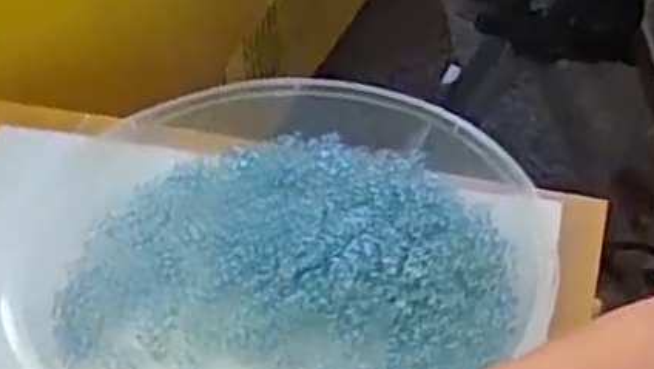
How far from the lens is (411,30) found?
1646 mm

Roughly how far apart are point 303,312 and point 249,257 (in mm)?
44

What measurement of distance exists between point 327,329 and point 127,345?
0.301 ft

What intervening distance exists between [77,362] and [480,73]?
1465mm

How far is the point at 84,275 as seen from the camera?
0.445 meters

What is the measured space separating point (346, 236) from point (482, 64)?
4.494 ft

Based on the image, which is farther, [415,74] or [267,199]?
[415,74]

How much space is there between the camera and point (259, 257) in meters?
0.438

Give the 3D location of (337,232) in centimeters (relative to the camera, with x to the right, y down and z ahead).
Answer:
(0.5, 2.3, 44.6)

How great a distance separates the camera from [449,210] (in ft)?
1.512

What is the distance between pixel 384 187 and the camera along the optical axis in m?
0.473

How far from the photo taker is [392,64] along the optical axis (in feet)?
5.661

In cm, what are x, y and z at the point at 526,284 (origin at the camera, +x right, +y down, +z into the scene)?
(9.2, 4.7, 42.7)

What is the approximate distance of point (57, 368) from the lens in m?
0.400

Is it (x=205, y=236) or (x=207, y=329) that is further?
(x=205, y=236)

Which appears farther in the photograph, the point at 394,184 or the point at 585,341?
the point at 394,184

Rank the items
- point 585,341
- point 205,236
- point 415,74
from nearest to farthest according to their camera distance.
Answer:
point 585,341, point 205,236, point 415,74

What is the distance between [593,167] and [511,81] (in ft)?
0.841

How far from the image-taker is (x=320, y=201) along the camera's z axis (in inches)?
18.51

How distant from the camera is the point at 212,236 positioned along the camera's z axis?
0.457 metres

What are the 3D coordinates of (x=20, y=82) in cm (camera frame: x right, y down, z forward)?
(-46.1, -15.3, 136.7)

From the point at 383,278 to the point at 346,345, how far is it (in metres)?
0.039

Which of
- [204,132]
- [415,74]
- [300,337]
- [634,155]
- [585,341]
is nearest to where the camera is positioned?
[585,341]
